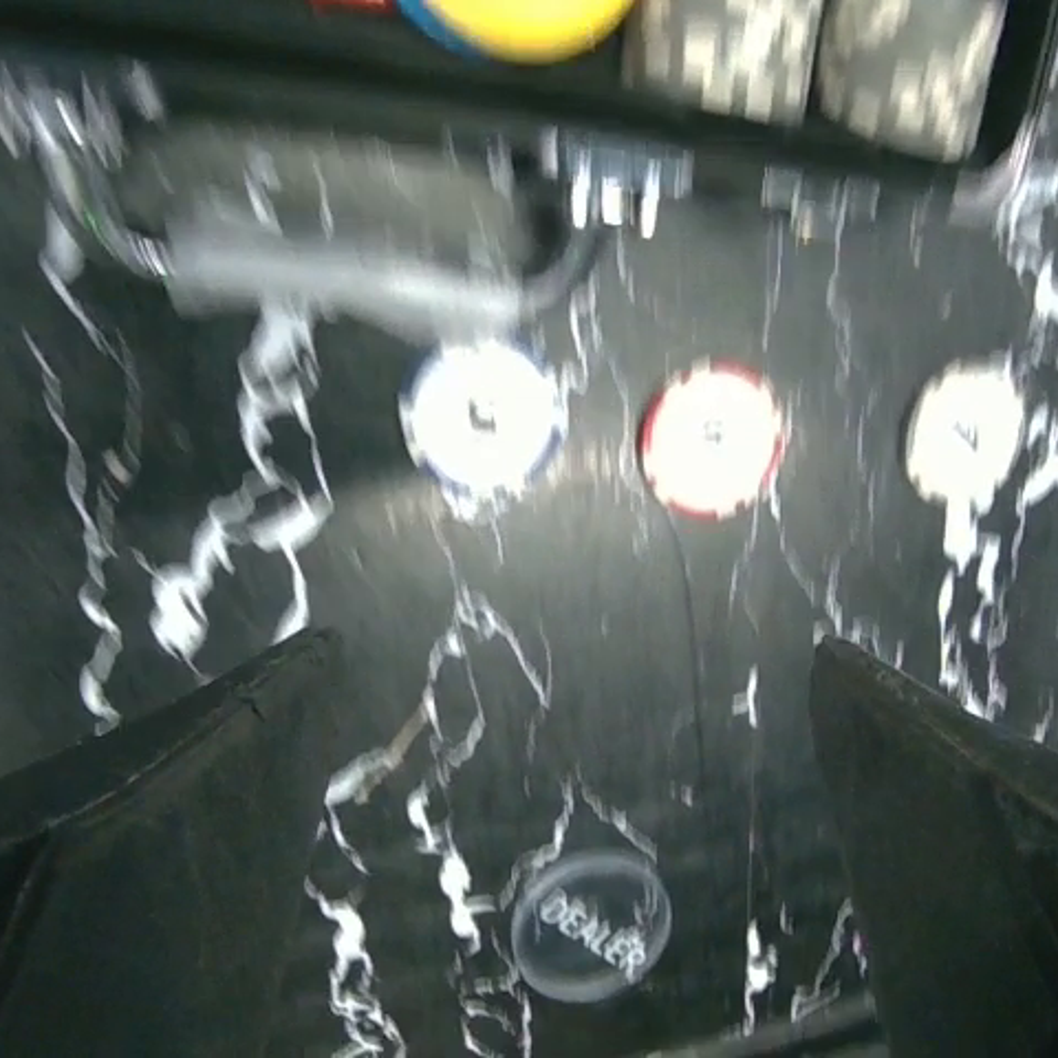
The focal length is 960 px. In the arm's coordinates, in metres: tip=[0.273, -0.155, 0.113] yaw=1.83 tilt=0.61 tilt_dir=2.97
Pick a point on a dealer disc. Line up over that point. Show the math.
Dealer disc: at (483, 402)
Going straight down, the gripper lands at: (466, 486)
Gap right in the image ≈ 0.004 m
Gap up in the image ≈ 0.021 m
Image right, in the arm's axes = (cos(yaw), sin(yaw)) = (cos(1.83), sin(1.83)) = (-0.256, 0.967)
Image up, in the arm's axes = (-sin(yaw), cos(yaw)) = (-0.967, -0.256)
Move = gap right * image right + gap up * image up = 0.004 * (-0.256, 0.967) + 0.021 * (-0.967, -0.256) = (-0.021, -0.002) m
Target = tip + move = (0.273, -0.155) + (-0.021, -0.002) = (0.252, -0.157) m
Distance to move = sqrt((-0.021)^2 + (-0.002)^2) = 0.021 m
Lined up before the move (within 0.02 m)? 0.021 >= 0.02, so no
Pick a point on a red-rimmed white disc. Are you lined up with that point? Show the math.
Red-rimmed white disc: at (717, 419)
Going straight down, the gripper lands at: (466, 486)
Gap right in the image ≈ 0.067 m
Gap up in the image ≈ 0.013 m
Image right, in the arm's axes = (cos(yaw), sin(yaw)) = (cos(1.83), sin(1.83)) = (-0.256, 0.967)
Image up, in the arm's axes = (-sin(yaw), cos(yaw)) = (-0.967, -0.256)
Move = gap right * image right + gap up * image up = 0.067 * (-0.256, 0.967) + 0.013 * (-0.967, -0.256) = (-0.030, 0.061) m
Target = tip + move = (0.273, -0.155) + (-0.030, 0.061) = (0.243, -0.094) m
Distance to move = sqrt((-0.030)^2 + 0.061^2) = 0.068 m
Lined up (within 0.02 m)? 0.068 >= 0.02, so no
